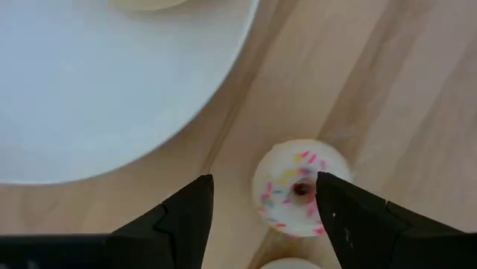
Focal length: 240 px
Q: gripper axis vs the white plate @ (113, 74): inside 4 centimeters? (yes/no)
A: no
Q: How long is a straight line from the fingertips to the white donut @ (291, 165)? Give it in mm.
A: Around 17 millimeters to the white donut @ (291, 165).
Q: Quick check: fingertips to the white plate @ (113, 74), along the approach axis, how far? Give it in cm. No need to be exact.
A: About 2 centimeters.
